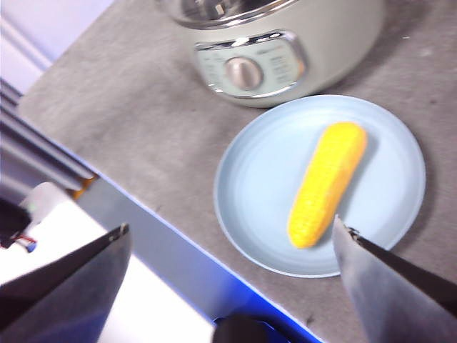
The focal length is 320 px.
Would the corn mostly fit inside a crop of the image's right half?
Yes.
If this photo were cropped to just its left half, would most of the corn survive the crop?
No.
